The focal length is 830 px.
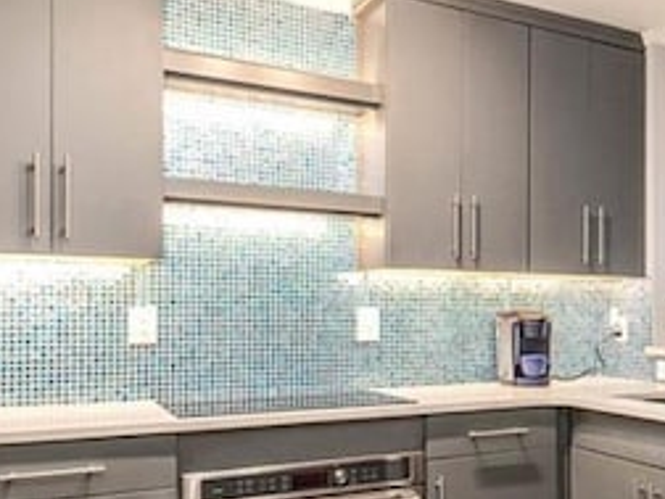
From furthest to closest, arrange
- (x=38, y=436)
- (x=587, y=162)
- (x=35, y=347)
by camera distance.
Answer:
1. (x=587, y=162)
2. (x=35, y=347)
3. (x=38, y=436)

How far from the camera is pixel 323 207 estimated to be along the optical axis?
3.07 metres

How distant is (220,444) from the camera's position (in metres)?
2.51

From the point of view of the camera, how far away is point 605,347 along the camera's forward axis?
142 inches

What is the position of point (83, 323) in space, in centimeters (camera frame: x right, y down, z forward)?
(-79, 26, 296)

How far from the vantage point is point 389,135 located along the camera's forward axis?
3150 mm

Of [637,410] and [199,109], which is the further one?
[199,109]

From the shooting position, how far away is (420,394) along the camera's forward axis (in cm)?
307

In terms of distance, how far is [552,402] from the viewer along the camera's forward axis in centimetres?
288

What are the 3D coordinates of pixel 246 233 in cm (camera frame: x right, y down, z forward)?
(-29, -5, 319)

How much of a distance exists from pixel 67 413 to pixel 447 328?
4.81ft

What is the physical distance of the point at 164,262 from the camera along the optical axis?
10.1 feet

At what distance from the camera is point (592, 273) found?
3.39m

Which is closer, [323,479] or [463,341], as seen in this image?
[323,479]

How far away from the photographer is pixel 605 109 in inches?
136

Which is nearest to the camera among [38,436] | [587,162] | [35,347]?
[38,436]

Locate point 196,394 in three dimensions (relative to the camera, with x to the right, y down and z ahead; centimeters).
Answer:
(-46, 52, 307)

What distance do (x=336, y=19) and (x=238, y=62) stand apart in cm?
56

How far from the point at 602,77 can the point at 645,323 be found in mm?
1090

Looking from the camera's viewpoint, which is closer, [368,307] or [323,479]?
[323,479]

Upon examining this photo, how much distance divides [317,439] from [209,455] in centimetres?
33

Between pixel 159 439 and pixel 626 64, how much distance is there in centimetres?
245

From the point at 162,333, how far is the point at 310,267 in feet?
1.92
